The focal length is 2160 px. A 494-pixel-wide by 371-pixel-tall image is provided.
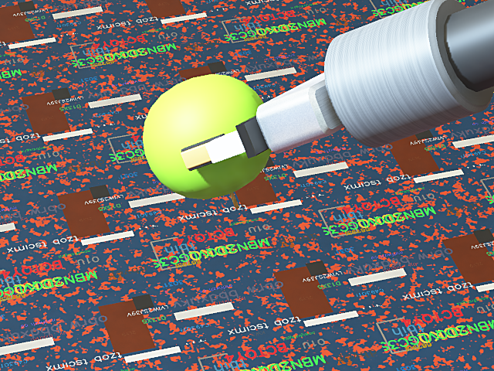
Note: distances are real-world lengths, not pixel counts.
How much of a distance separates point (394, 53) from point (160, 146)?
16.0cm

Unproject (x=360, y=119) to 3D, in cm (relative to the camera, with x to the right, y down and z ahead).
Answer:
(6.2, -3.6, 117.2)

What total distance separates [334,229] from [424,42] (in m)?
1.66

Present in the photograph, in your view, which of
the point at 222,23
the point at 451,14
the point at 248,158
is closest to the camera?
the point at 451,14

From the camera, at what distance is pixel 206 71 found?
10.069 feet

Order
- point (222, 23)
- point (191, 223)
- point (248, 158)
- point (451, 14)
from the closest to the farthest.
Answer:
point (451, 14), point (248, 158), point (191, 223), point (222, 23)

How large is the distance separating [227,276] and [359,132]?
1.55 m

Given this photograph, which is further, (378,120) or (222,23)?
(222,23)

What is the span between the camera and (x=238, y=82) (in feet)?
4.09

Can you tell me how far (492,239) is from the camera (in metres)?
2.78

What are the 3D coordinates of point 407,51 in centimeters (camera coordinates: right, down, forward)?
(8.6, -7.1, 114.7)

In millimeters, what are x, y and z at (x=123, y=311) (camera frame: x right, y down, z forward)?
(-153, 156, 2671)

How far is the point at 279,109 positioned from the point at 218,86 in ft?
0.23

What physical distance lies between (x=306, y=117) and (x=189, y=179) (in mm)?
96

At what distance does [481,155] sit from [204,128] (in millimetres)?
1733

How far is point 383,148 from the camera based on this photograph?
2.93 m

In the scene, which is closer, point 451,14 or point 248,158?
point 451,14

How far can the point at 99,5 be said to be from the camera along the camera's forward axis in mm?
3199

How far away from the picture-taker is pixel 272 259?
9.024 ft

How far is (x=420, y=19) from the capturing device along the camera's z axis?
1150 millimetres

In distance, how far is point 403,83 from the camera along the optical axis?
1151mm

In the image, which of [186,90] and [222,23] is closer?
[186,90]

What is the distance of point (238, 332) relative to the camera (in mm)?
2643
